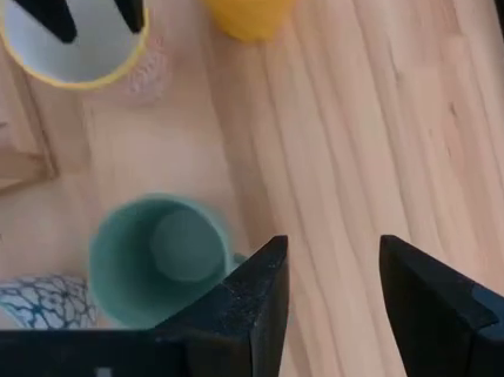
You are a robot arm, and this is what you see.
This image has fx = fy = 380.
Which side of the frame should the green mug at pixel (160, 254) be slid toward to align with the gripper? right
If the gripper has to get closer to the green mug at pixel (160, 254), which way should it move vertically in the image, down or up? down
